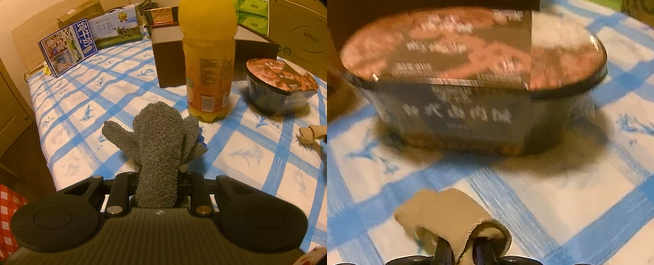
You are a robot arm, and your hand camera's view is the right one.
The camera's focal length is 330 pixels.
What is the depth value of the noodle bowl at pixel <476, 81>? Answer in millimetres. Roughly 206 mm.
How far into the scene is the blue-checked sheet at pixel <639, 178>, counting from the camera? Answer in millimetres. Roughly 251 mm.
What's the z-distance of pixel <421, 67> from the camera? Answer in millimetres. Roughly 217 mm.
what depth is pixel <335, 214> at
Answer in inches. Roughly 9.0 in.
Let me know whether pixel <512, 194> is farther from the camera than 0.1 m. Yes.
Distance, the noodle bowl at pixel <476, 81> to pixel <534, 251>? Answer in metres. Roughly 0.117 m.
